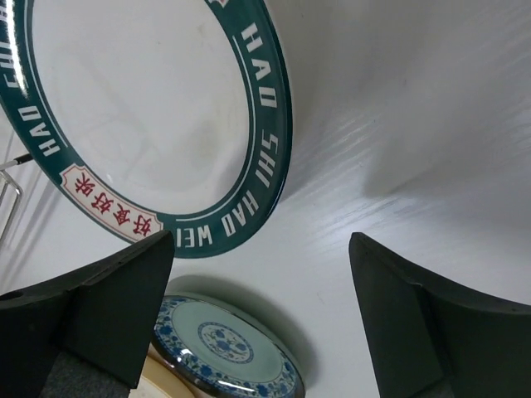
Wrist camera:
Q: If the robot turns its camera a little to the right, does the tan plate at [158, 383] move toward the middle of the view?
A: no
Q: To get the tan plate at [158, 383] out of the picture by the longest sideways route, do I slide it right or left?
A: right
